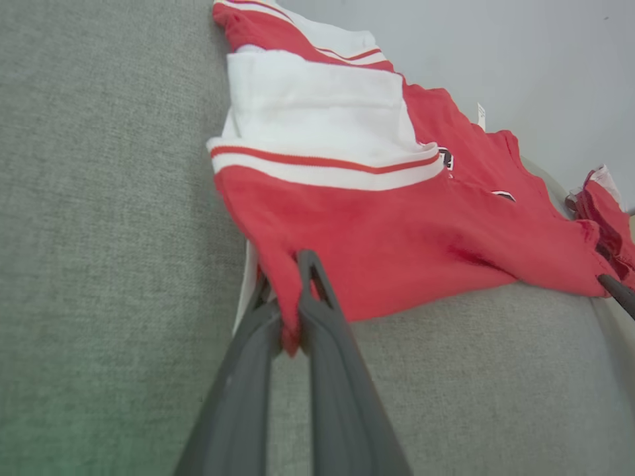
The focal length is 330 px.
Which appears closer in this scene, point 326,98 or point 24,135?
point 24,135

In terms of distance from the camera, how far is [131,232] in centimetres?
9.9

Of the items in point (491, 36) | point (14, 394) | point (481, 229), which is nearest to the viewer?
point (14, 394)

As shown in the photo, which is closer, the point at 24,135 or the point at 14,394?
the point at 14,394

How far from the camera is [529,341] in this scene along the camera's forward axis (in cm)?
22.0

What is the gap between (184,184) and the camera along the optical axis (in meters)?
0.117

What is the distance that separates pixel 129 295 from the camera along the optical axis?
0.301ft

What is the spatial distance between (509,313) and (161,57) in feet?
0.810

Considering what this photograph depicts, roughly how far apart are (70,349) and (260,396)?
0.056 m

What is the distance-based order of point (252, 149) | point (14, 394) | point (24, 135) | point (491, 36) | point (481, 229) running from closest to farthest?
1. point (14, 394)
2. point (24, 135)
3. point (252, 149)
4. point (481, 229)
5. point (491, 36)

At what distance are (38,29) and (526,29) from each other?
62.8 centimetres

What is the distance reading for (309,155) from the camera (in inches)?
5.69

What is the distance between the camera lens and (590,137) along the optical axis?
744 millimetres

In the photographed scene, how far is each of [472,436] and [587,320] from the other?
21.8 centimetres

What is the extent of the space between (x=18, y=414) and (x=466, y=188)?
9.74 inches

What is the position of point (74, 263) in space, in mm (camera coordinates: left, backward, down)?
(69, -86, 7)

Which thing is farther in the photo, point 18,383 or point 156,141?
point 156,141

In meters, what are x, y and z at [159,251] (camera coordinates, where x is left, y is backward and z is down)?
(0.051, -0.102, 0.005)

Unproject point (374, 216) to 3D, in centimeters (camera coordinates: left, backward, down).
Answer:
(-2.6, -15.6, -1.0)

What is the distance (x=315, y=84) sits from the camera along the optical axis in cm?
15.6

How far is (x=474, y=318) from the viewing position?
193mm

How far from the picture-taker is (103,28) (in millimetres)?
130

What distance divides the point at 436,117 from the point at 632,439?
12.46 inches
